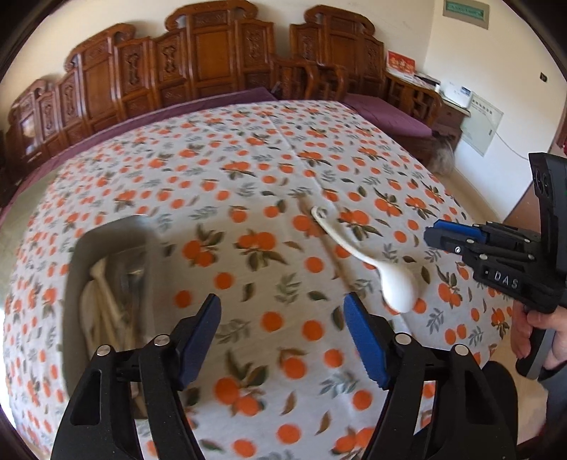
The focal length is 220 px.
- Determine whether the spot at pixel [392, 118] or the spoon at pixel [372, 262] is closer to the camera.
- The spoon at pixel [372, 262].
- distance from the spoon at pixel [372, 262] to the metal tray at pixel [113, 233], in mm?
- Approximately 311 mm.
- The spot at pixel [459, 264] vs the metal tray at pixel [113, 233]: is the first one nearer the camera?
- No.
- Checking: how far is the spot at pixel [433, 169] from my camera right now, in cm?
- Approximately 130.1 cm.
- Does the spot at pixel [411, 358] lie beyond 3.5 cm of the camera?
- Yes.
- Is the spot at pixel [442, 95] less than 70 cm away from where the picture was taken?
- No.
